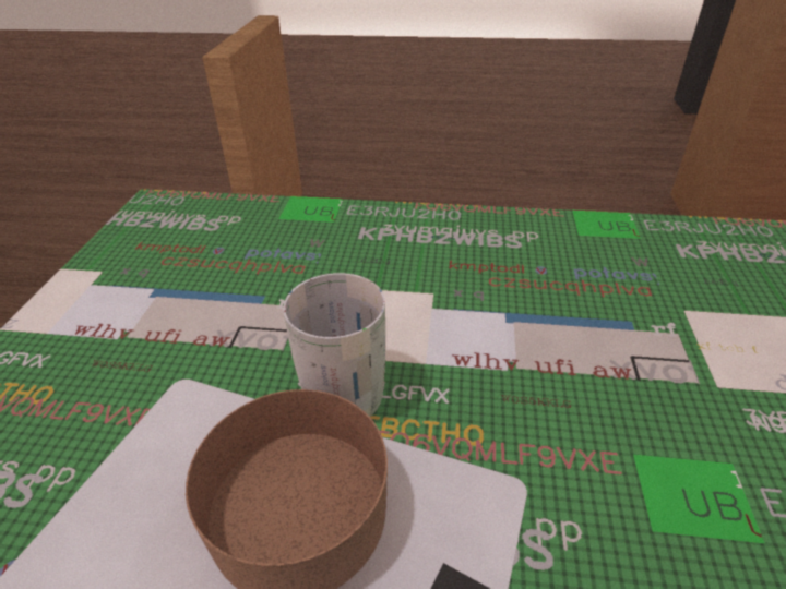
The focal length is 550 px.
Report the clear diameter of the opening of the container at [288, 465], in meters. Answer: 0.115 m
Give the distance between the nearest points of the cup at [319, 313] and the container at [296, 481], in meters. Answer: 0.006 m
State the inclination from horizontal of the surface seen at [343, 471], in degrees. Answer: 0°
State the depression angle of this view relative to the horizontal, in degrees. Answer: 39°
